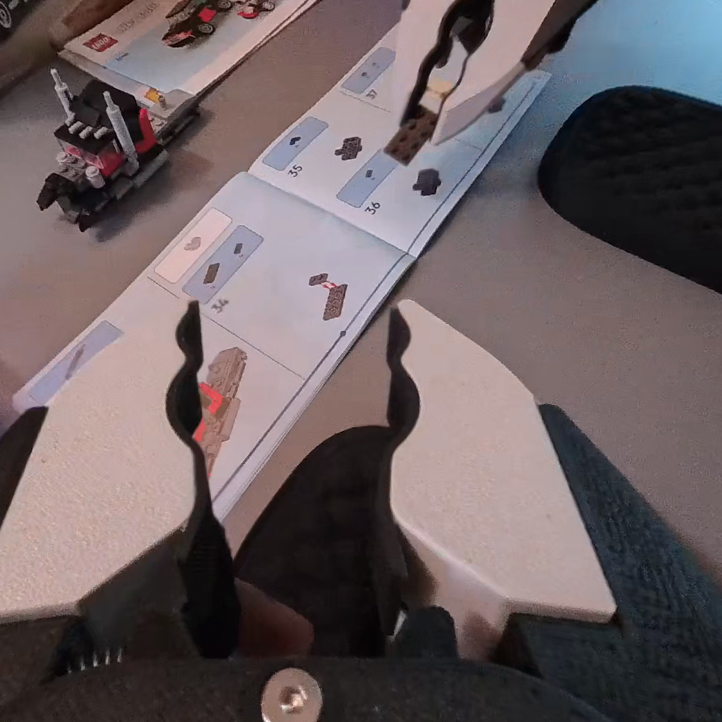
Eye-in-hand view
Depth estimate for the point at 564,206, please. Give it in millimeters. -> About 322 millimeters
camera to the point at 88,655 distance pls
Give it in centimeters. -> About 6.0 centimeters
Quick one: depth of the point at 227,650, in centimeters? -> About 18.7 centimeters
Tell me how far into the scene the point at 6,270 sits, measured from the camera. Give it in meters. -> About 0.282 meters
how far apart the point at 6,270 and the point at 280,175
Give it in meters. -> About 0.176 meters
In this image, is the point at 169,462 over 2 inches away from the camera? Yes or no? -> Yes
